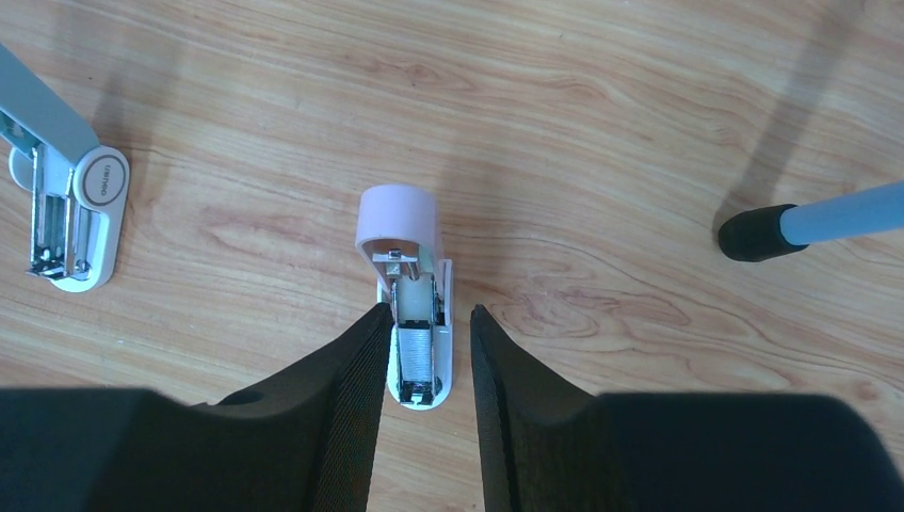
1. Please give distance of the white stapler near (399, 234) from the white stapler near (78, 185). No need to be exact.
About 13 centimeters.
